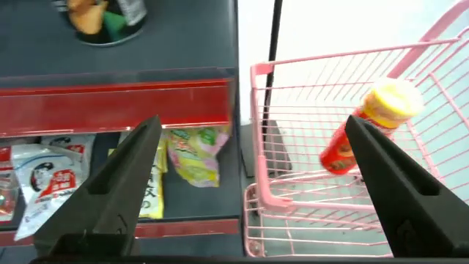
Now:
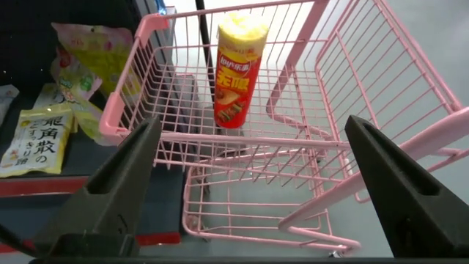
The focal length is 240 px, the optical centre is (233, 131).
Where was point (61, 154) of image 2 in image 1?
[161, 197]
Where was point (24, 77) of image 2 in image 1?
hidden
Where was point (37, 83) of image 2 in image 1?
hidden
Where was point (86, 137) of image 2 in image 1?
[178, 177]
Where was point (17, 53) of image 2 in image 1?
hidden
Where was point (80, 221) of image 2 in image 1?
on the gripper
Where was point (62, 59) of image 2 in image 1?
hidden
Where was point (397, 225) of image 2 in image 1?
on the gripper
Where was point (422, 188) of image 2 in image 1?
on the gripper
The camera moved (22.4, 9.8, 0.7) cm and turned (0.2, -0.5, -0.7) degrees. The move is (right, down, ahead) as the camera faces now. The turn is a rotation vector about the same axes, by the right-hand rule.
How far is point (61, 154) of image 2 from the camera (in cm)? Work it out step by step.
Match in image 1: (161, 197)
Lens distortion: small
Corrected for the turn = (161, 197) rotated by (-0.2, 0.5, 0.7) degrees = (162, 197)
Disparity in x = 162 - 61 = 101 px
Pixels from centre = 162 - 233 = -71 px
Depth = (focal length · move right - pixels from centre · move ahead) / disparity = (240 · 22.4 - (-71) · 0.7) / 101 = (5376 - (-49.7)) / 101 = 5425.7 / 101 = 53.7 cm
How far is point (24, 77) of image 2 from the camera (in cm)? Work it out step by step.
Match in image 1: hidden, so can't triangulate
Depth by eye ≈ 64.5 cm
